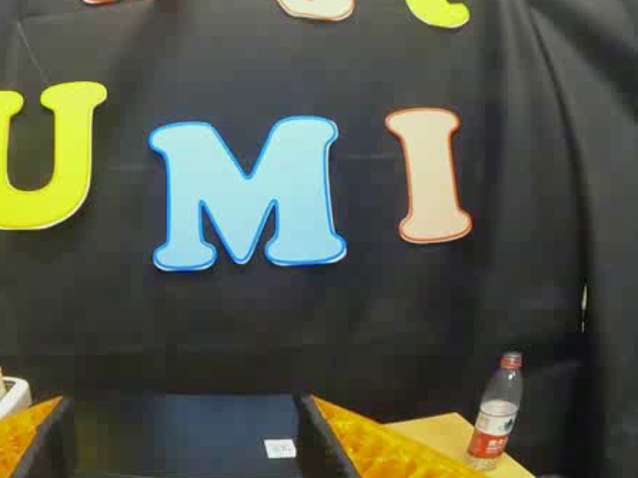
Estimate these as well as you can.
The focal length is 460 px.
The red label at x=488, y=444 appears at a camera distance of 23 in.
As for the point at x=553, y=103 and the point at x=140, y=405, the farther away is the point at x=553, y=103.
From the lens, the point at x=407, y=106 is about 35 in away.
The camera is separated from the point at x=149, y=63 by 29 in.
The scene depth at the point at x=348, y=130 is 33 in.
From the lens, the point at x=300, y=99 is about 32 in away.
The point at x=436, y=39 is at a depth of 36 in.
The vector from the red label at x=488, y=444 to the point at x=407, y=106 has a length of 28 in.
